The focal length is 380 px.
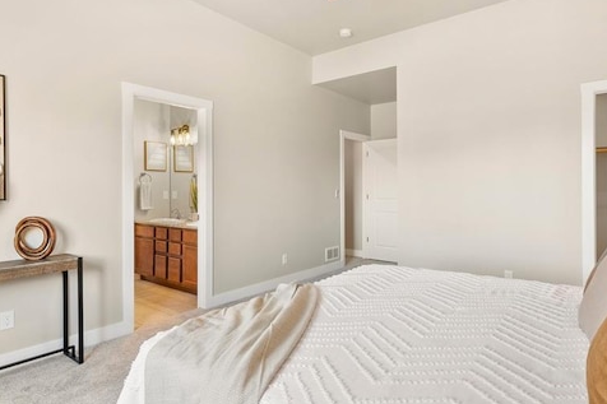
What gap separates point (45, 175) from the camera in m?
2.69

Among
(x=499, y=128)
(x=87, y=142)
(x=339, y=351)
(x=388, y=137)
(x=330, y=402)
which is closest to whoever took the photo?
(x=330, y=402)

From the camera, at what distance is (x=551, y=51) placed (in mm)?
3166

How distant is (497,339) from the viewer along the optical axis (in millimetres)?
1324

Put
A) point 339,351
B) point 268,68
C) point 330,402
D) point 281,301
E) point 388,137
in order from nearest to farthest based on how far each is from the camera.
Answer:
1. point 330,402
2. point 339,351
3. point 281,301
4. point 268,68
5. point 388,137

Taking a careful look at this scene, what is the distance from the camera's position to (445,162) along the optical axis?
150 inches

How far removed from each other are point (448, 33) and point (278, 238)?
9.38 ft

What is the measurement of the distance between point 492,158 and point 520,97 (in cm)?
60

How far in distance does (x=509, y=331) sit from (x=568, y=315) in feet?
1.25

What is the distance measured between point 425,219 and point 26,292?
3.41 meters

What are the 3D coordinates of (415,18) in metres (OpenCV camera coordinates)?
(1.13, -1.86, 3.70)

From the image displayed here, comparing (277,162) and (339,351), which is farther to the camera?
(277,162)

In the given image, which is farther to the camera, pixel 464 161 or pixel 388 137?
pixel 388 137

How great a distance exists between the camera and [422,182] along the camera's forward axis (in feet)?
13.0

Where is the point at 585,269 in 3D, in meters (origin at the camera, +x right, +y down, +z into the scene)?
(2.33, 0.55, 3.06)

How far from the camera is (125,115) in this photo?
3.08 metres

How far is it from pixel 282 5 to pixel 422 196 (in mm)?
2358

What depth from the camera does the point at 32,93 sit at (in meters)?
2.62

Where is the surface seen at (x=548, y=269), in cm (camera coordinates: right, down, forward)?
(215, 59, 325)

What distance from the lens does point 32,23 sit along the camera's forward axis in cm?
259

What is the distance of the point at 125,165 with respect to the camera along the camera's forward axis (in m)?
3.10

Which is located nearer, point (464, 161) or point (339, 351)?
point (339, 351)

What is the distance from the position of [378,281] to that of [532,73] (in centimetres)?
254
